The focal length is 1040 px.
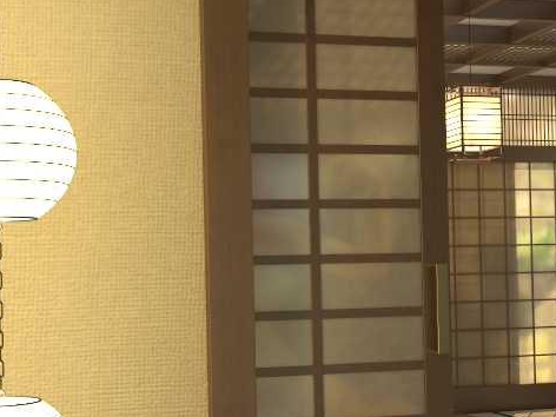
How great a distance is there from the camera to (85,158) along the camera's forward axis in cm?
309

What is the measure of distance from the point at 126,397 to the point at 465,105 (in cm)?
266

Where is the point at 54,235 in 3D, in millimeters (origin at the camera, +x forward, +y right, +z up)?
(3051, -654, -78)

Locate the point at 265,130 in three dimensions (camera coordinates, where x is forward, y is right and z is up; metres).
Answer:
(3.39, -0.04, 0.25)

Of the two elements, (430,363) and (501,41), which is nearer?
(430,363)

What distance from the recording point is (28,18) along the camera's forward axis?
3.07 m

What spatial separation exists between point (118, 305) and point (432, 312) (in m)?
1.08

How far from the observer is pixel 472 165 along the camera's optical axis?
30.8ft

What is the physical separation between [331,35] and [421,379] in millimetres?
1180

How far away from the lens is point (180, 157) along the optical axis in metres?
3.17

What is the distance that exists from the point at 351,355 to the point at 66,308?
3.15 ft

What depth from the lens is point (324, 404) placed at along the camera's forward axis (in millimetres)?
3384

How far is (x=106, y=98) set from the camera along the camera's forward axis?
312cm

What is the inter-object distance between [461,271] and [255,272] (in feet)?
20.3

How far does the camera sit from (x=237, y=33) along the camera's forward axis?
320 centimetres

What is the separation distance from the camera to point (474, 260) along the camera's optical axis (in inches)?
367

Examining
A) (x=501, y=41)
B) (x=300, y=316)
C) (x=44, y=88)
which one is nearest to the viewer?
(x=44, y=88)

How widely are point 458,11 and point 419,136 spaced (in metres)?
3.53

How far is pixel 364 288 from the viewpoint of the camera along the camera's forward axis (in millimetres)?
3449

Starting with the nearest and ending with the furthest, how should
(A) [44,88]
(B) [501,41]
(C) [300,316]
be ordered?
(A) [44,88] → (C) [300,316] → (B) [501,41]

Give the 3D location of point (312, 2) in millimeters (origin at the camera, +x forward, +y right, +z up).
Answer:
(3455, 113, 670)

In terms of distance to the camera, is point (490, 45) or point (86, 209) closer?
point (86, 209)
